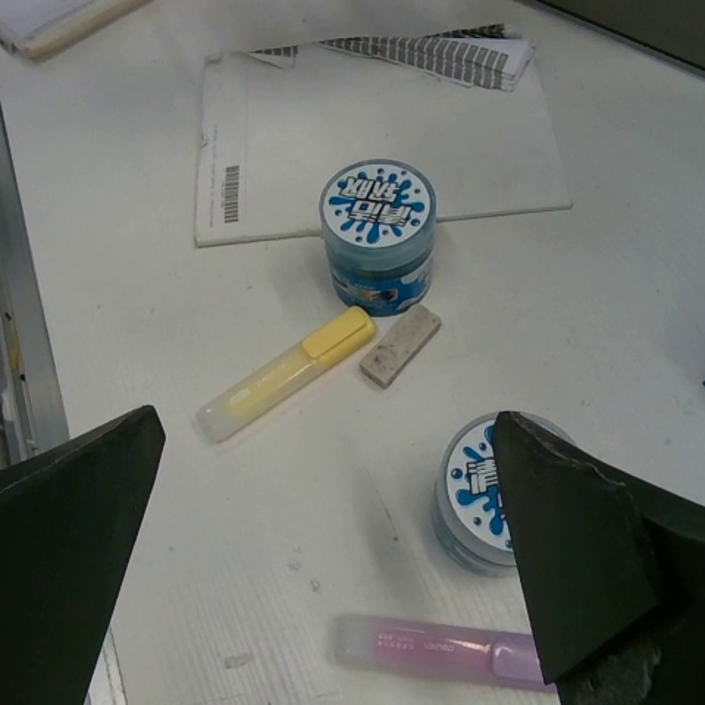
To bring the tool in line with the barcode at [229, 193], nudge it left.
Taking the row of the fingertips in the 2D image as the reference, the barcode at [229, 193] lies above it.
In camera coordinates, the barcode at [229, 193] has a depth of 41 cm.
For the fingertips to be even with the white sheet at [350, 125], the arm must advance 32 cm.
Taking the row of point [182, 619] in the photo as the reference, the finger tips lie above it.
